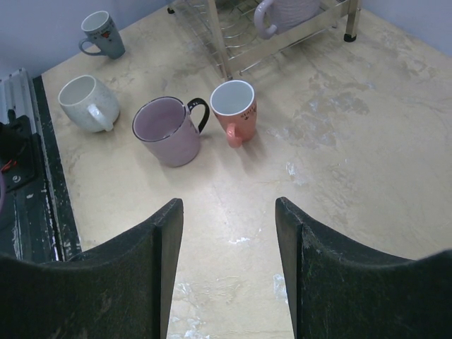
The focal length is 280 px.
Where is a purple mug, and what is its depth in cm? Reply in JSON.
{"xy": [162, 123], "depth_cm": 47.9}
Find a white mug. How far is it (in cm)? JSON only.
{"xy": [88, 102], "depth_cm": 49.6}
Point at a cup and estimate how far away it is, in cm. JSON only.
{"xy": [99, 28], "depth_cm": 60.3}
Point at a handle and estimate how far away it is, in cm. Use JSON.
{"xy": [107, 125], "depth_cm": 51.1}
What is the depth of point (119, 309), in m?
0.066
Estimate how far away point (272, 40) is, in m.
0.482
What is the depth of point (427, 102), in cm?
43.9
